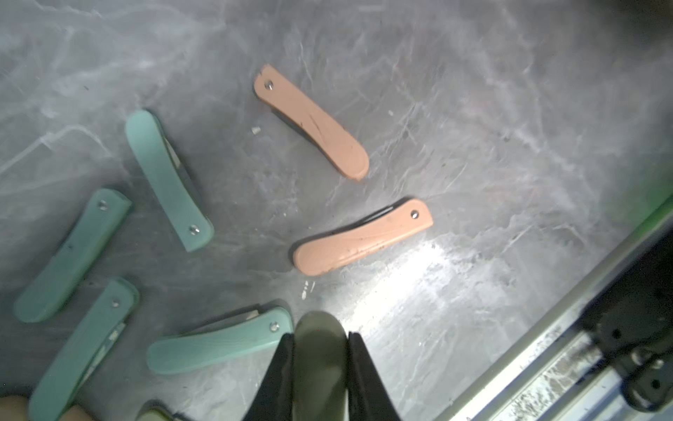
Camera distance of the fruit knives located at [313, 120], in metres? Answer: 0.163 metres.
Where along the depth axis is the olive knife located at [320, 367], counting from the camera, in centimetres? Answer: 8.2 centimetres.
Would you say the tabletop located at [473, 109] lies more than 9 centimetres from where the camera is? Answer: Yes.
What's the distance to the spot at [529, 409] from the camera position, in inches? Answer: 6.4 inches.
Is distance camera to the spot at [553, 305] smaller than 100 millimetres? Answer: No.
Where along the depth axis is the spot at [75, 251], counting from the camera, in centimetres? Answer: 15.8 centimetres.
